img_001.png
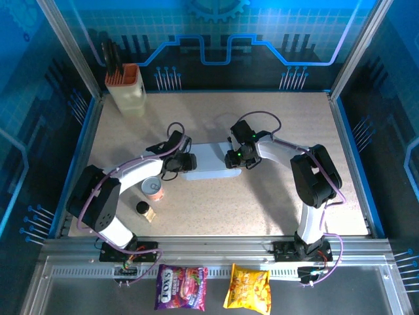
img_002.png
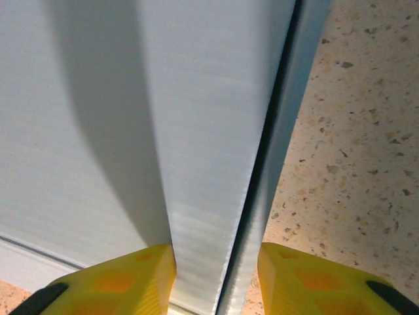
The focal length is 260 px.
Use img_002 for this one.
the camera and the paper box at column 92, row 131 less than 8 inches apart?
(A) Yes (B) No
A
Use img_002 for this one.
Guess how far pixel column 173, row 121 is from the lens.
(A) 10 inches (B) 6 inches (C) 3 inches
C
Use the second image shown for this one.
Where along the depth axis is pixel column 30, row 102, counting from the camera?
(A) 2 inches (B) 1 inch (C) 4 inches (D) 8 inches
C
